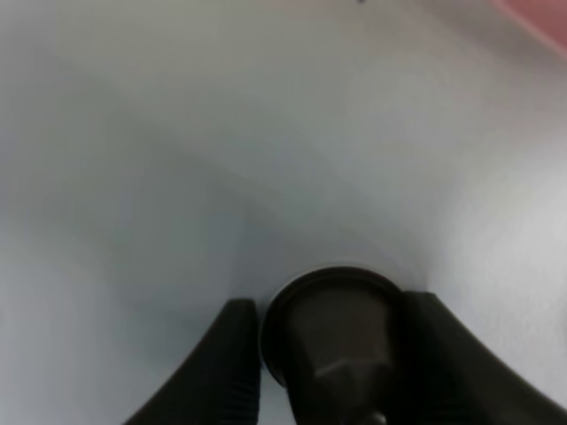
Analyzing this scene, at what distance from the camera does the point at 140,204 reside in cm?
11.0

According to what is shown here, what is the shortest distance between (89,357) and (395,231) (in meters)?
0.072

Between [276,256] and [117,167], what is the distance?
0.037 m

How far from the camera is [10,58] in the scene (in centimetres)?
9.9

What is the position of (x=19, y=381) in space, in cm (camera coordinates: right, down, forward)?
(-5.9, 3.7, 12.0)

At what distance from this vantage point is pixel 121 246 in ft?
0.368

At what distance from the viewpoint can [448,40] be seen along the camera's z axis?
10.4cm

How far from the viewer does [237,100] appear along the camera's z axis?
105 mm

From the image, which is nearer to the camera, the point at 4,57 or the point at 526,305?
the point at 4,57

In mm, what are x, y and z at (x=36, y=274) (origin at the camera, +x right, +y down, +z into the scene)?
(-51, 13, 113)

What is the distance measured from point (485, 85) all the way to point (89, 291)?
92mm

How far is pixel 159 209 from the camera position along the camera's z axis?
110 millimetres

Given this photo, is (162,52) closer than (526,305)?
Yes

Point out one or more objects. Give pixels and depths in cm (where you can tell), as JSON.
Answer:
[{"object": "white tabletop", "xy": [177, 133], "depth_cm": 10.6}, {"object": "tiny dark capsule", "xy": [341, 345]}]

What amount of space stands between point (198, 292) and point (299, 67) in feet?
0.170

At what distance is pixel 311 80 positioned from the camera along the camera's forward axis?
0.105 m

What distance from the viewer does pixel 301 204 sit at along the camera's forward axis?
113 millimetres
